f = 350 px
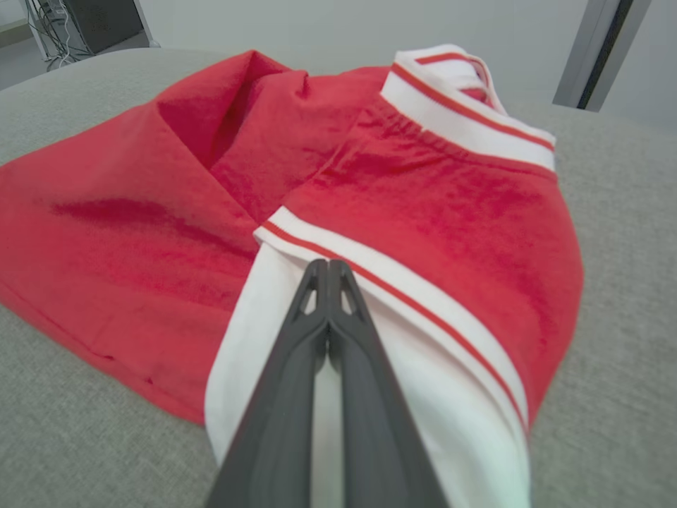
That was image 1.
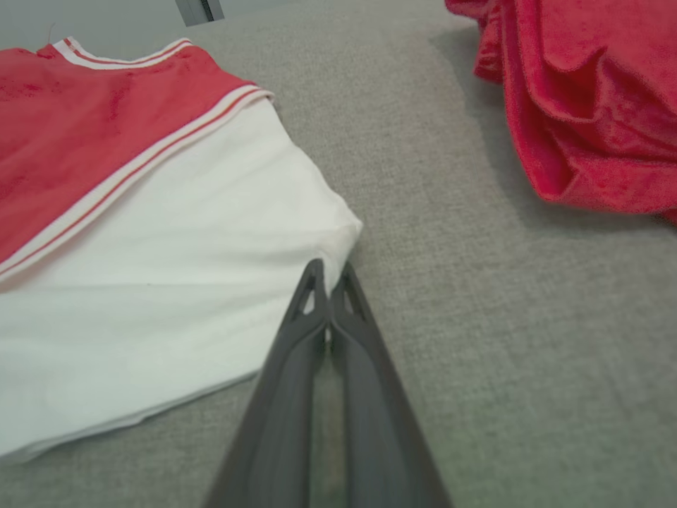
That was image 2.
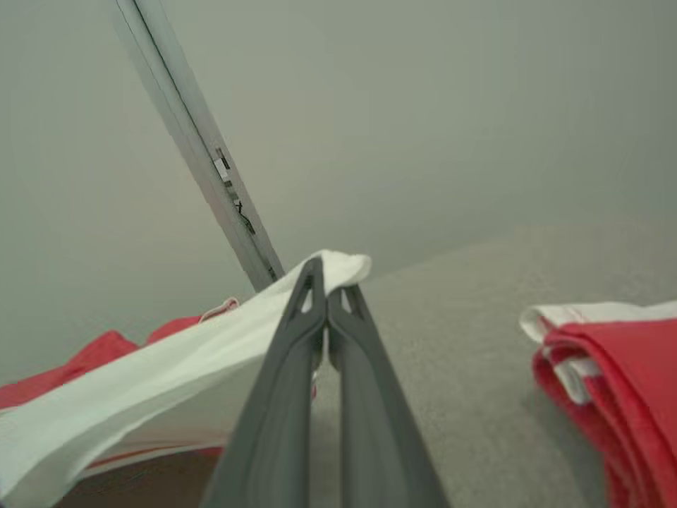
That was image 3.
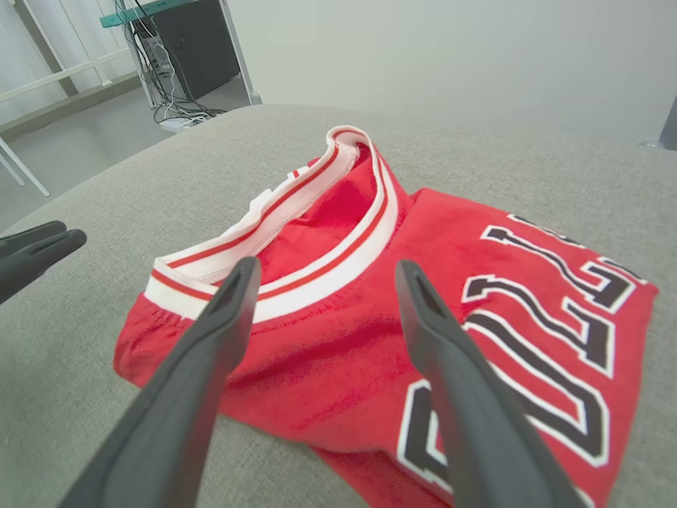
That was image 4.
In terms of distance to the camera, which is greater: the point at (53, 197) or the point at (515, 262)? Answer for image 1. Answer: the point at (53, 197)
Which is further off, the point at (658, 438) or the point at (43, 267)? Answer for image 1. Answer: the point at (43, 267)
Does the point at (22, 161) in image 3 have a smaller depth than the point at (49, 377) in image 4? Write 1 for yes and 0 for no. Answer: 0
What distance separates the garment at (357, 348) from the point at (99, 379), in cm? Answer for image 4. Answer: 15.6 cm
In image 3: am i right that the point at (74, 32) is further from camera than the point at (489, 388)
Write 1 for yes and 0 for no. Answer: 1
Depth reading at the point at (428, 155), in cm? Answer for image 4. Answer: 32.3 cm
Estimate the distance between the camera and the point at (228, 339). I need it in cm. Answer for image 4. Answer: 8.0 cm
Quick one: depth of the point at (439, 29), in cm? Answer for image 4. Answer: 59.5 cm
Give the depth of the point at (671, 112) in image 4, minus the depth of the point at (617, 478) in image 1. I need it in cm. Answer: 37.6 cm
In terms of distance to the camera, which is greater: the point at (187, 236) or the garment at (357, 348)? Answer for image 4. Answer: the point at (187, 236)
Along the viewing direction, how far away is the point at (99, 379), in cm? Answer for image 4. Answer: 19.0 cm
